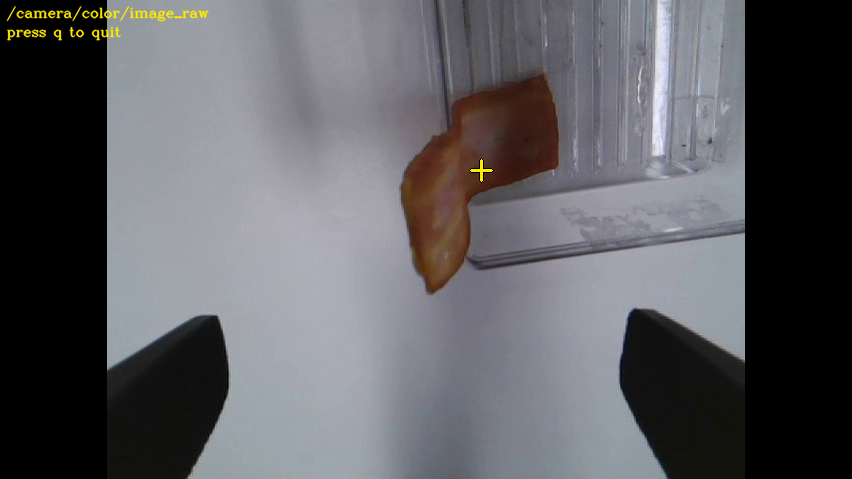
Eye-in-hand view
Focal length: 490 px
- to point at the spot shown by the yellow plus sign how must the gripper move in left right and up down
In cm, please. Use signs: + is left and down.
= -2.8, -1.4
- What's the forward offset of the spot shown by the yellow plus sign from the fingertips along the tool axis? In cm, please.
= 11.3
